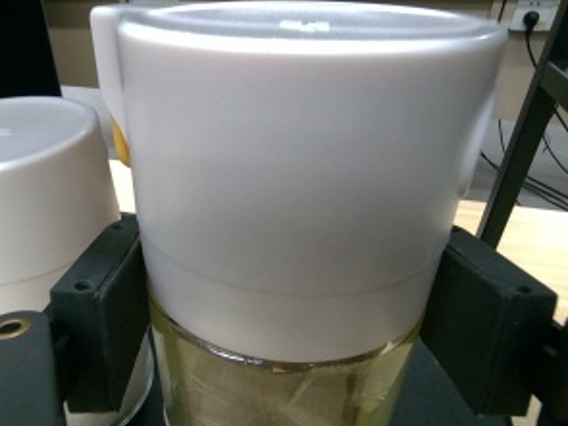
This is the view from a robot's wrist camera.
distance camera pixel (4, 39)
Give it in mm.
About 1040 millimeters.
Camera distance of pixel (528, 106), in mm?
About 203 millimeters.
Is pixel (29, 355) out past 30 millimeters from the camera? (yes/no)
Yes.
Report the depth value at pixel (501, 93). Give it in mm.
About 1406 millimeters.
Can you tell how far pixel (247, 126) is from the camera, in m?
About 0.044 meters.
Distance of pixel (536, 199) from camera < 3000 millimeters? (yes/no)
Yes.
